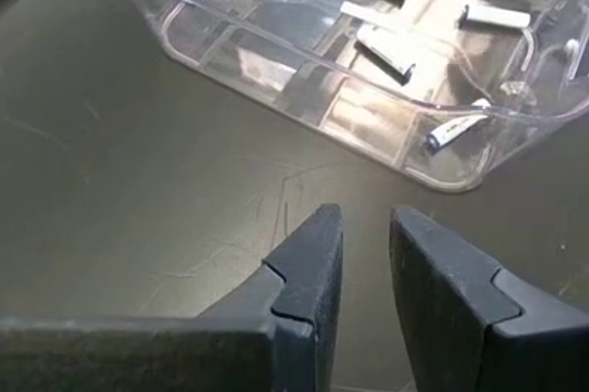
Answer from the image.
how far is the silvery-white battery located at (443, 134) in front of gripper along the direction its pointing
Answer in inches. 6.7
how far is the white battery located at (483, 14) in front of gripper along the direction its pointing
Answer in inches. 9.2
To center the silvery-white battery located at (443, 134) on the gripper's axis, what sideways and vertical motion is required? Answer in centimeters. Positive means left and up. [-6.1, -3.4]
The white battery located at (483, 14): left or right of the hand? right
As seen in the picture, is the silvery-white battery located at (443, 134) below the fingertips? no
